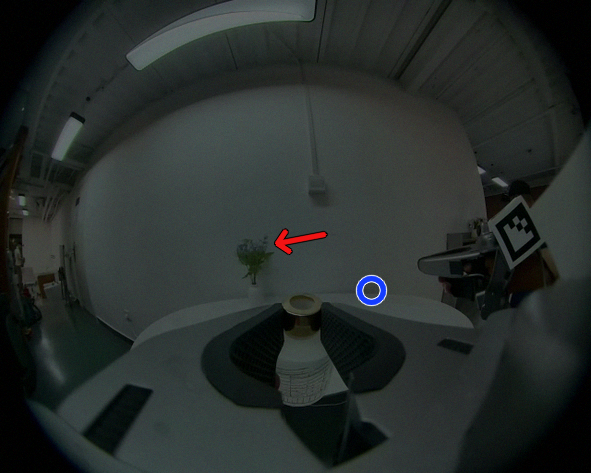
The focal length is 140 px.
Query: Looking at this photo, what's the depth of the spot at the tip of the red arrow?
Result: It's about 27.7 inches away.
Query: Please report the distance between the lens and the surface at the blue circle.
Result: It's roughly 28.1 inches from the lens.
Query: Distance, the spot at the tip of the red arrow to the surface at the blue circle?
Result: roughly 23.4 inches
